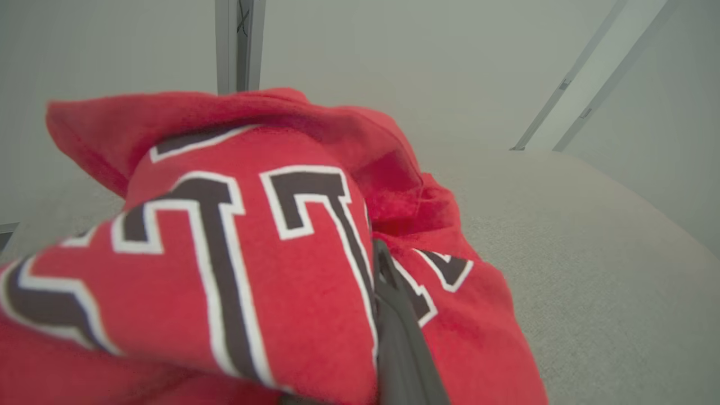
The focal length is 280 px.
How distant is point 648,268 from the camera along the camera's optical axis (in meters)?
0.323

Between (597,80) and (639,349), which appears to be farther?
(597,80)

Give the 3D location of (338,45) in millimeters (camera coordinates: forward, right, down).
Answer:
(525, -37, -300)

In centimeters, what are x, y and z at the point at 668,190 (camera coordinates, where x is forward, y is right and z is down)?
(66.2, 78.8, -2.9)

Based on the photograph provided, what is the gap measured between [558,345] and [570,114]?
882 mm

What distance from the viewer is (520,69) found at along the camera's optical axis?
0.779 meters

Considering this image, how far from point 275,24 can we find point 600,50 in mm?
838

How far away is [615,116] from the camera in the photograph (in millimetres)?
742

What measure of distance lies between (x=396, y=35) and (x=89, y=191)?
573mm

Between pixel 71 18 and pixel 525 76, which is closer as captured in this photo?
pixel 71 18

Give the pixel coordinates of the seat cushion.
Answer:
(590, 253)

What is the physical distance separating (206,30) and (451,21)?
493 millimetres

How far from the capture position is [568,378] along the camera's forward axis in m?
0.190

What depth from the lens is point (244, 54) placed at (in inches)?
18.02

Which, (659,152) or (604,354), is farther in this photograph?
(659,152)

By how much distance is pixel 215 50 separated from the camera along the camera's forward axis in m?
0.432

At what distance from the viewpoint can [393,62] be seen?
0.611 meters

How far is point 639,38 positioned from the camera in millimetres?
664
